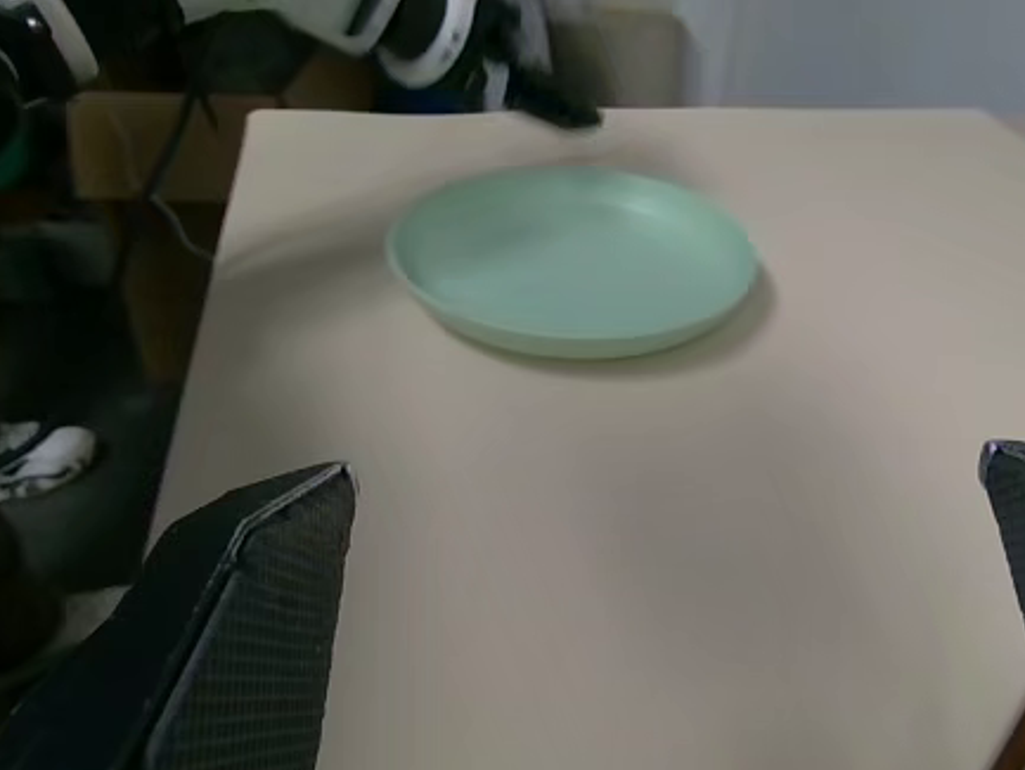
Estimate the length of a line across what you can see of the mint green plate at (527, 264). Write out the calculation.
True size ≈ 19.0 cm
Opposite edges: (391, 264), (756, 264)
Size in pixels = 756 − 391 = 365 px
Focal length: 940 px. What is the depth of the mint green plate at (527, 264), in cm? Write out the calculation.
Depth = focal length × true size / size in pixels = 940 × 19.0 / 365 = 48.9 cm
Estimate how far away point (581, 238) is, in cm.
52.0
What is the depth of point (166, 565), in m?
0.071
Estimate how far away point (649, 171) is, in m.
0.607
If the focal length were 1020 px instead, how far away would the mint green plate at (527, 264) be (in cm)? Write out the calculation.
Depth = focal length × true size / size in pixels = 1020 × 19.0 / 365 = 53.1 cm
